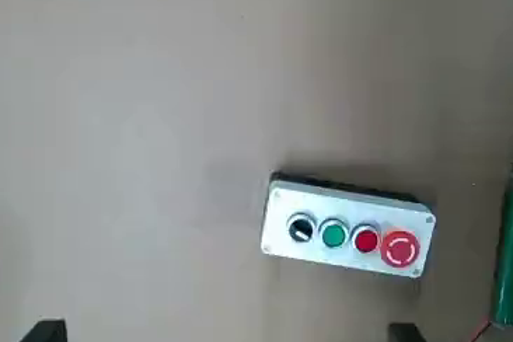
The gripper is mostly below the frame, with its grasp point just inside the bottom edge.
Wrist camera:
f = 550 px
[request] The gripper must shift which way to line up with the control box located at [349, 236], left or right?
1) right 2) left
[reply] 1)
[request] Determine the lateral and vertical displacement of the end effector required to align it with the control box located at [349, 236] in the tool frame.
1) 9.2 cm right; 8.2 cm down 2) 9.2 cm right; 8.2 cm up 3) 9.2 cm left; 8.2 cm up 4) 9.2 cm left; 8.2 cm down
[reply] 1)
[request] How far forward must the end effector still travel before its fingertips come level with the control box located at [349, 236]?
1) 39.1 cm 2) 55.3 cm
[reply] 1)
